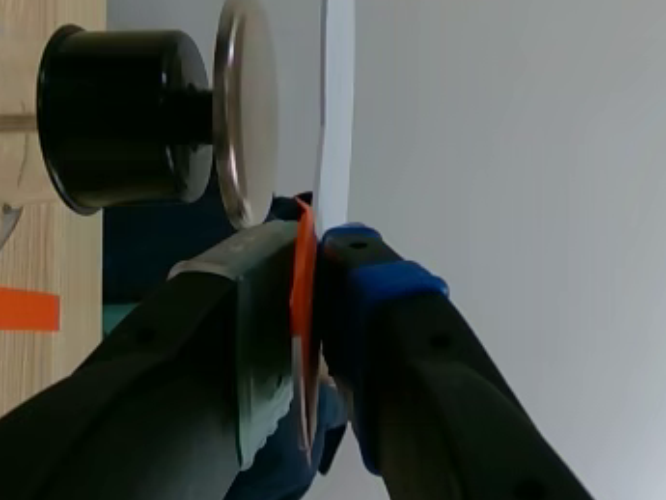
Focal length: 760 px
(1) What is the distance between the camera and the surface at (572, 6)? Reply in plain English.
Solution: The surface at (572, 6) has a depth from the camera of 898 millimeters.
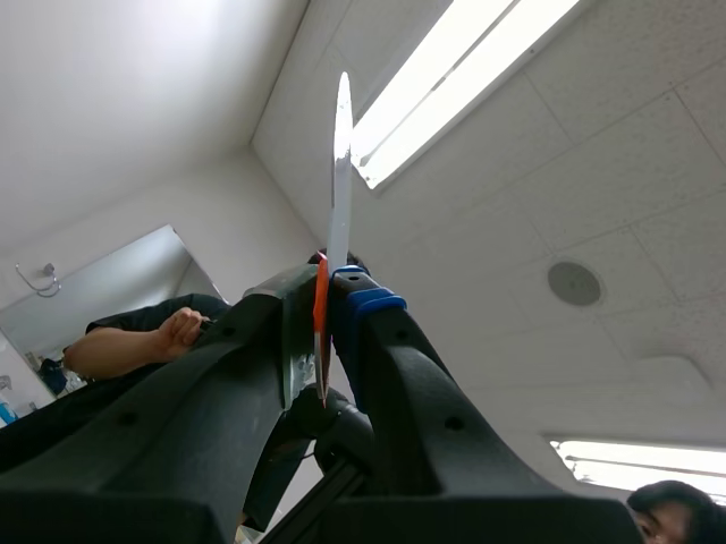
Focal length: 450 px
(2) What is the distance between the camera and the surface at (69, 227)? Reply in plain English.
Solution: The surface at (69, 227) has a depth from the camera of 2194 millimeters.
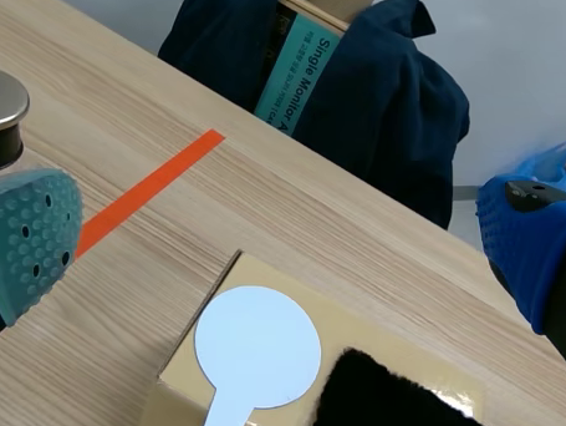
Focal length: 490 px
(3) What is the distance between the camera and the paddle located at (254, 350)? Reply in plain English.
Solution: The paddle located at (254, 350) has a depth from the camera of 270 millimeters.
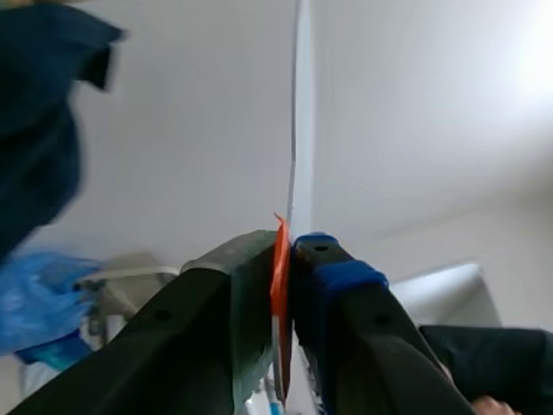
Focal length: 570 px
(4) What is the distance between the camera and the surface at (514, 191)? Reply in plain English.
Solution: The surface at (514, 191) has a depth from the camera of 2373 millimeters.
